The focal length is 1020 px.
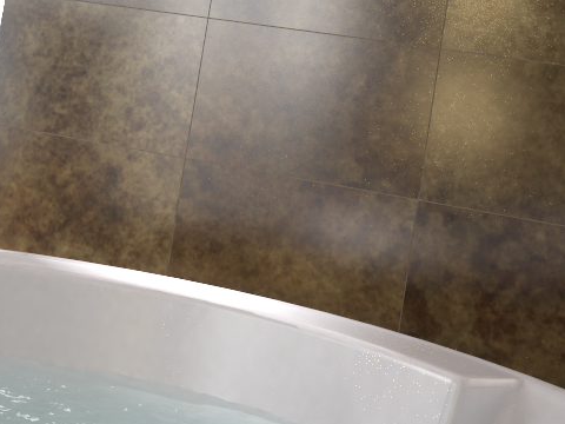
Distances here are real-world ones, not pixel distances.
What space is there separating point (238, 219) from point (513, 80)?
2.43ft

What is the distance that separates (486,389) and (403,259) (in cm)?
104

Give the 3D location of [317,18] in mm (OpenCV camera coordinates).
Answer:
(85, -470, 2444)

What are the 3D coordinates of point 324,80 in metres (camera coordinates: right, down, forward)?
(0.10, -0.32, 2.45)

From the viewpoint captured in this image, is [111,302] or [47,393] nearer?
[47,393]

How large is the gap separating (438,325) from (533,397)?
102 cm

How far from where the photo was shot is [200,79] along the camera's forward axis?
8.31 feet

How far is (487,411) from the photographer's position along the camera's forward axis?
1387 mm

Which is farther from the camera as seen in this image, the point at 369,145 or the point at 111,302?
the point at 369,145

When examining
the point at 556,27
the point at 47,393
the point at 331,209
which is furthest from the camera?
the point at 331,209

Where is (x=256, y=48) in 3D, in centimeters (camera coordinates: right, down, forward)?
(-7, -40, 249)

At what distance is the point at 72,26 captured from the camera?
262 cm

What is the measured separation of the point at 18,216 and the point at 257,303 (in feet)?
4.11

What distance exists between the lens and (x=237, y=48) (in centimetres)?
250

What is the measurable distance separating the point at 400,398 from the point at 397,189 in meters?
1.04

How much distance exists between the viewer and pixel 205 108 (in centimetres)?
253

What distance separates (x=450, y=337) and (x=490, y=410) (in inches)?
40.0

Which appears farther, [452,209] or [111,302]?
[452,209]

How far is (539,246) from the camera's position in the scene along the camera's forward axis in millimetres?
2333

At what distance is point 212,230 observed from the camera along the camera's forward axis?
2.54 m

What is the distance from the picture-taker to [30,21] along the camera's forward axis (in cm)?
266

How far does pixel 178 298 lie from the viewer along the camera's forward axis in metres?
1.61

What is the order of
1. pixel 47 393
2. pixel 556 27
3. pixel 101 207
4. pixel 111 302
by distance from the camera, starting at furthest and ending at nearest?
1. pixel 101 207
2. pixel 556 27
3. pixel 111 302
4. pixel 47 393
